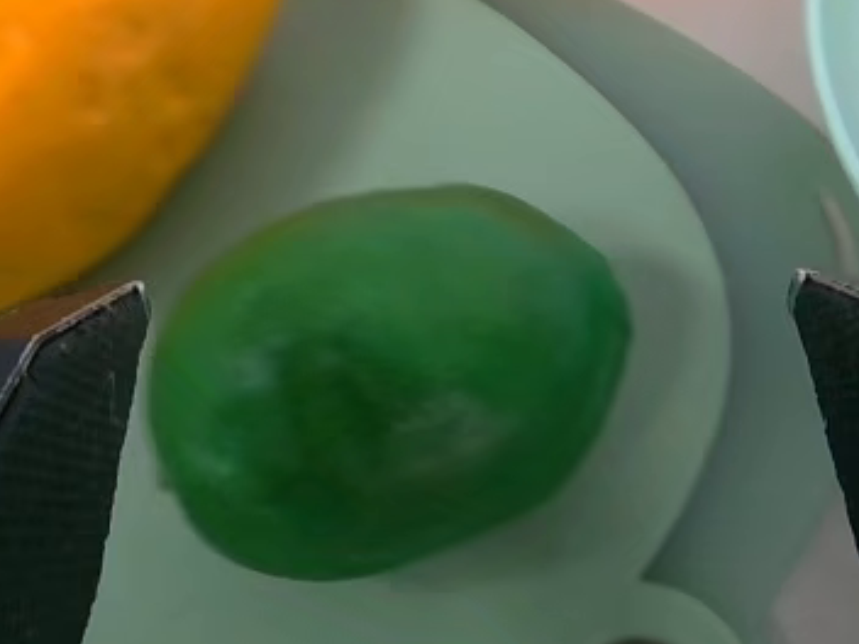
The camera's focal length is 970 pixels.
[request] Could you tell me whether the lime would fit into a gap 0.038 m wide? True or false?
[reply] false
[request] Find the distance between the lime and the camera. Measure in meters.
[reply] 0.121 m or so.
